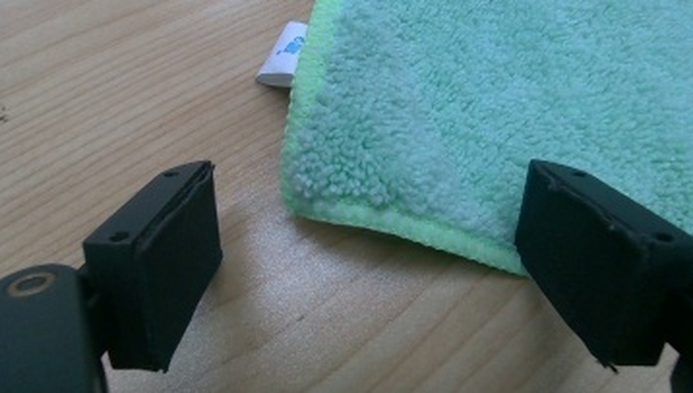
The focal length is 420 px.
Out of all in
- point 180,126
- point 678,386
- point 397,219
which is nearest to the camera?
point 678,386

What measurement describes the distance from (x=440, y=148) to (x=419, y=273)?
1.23 inches

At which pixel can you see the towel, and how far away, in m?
(531, 86), 0.112 m

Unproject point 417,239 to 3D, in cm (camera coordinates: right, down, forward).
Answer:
(1.6, 1.0, 9.6)

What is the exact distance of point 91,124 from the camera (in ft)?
0.392

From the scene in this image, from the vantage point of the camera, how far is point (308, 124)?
0.096 meters

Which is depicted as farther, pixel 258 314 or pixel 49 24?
pixel 49 24

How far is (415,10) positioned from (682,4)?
8.1cm

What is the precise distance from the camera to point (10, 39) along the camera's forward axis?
0.131m

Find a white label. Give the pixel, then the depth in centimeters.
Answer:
(283, 55), 12.0 centimeters

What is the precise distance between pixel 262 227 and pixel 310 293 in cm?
2.1

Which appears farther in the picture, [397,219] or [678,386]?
[397,219]

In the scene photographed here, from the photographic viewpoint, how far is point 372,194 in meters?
0.095

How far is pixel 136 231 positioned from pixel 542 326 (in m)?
0.089

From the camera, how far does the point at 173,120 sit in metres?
0.120

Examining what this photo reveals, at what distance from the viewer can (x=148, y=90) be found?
0.405ft

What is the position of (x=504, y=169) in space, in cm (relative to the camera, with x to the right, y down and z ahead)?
(3.8, -0.7, 10.2)

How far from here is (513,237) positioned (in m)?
0.097

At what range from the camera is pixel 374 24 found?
11.3cm
